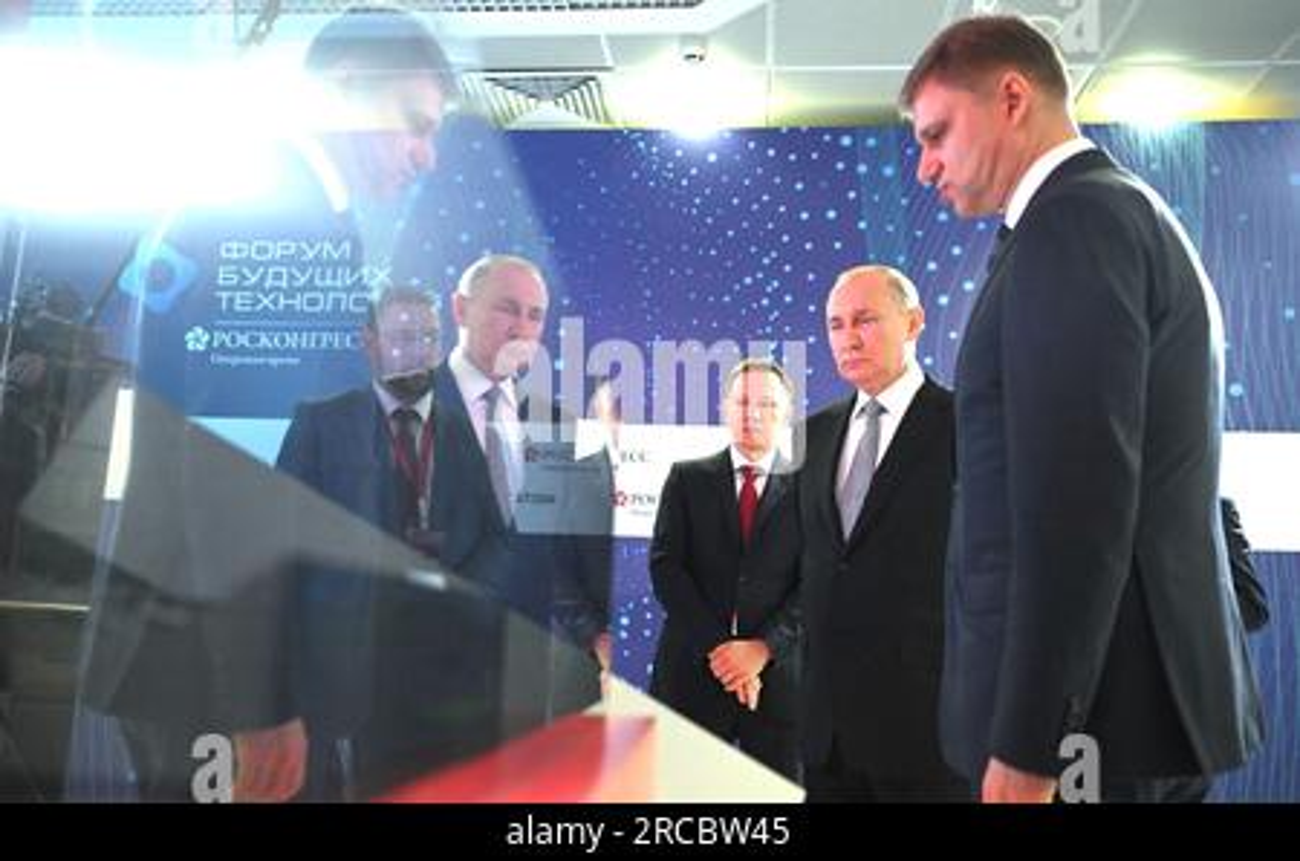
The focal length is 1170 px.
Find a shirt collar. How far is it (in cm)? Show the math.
Pixel: (1041, 177)
Edges: (1003, 221), (1076, 140)
Span in pixels = √((1076 - 1003)² + (221 - 140)²) = 109 px
True span ≈ 14.6 cm
Distance = focal length × true span / span in pixels = 1170 × 14.6 / 109 = 156.7 cm
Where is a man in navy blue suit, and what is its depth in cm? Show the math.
Pixel: (1079, 452)
Edges: (1015, 18), (1125, 798)
Span in pixels = √((1125 - 1015)² + (798 - 18)²) = 788 px
True span ≈ 97.3 cm
Distance = focal length × true span / span in pixels = 1170 × 97.3 / 788 = 144.5 cm
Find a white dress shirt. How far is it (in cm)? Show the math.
Pixel: (888, 417)
Edges: (836, 486), (920, 368)
Span in pixels = √((920 - 836)² + (486 - 368)²) = 145 px
True span ≈ 26.7 cm
Distance = focal length × true span / span in pixels = 1170 × 26.7 / 145 = 215.4 cm
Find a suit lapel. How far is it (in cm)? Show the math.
Pixel: (897, 457)
Edges: (850, 544), (931, 382)
Span in pixels = √((931 - 850)² + (544 - 382)²) = 181 px
True span ≈ 31.7 cm
Distance = focal length × true span / span in pixels = 1170 × 31.7 / 181 = 204.9 cm
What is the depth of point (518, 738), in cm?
198.9
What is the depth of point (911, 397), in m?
2.13
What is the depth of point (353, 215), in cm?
199.6
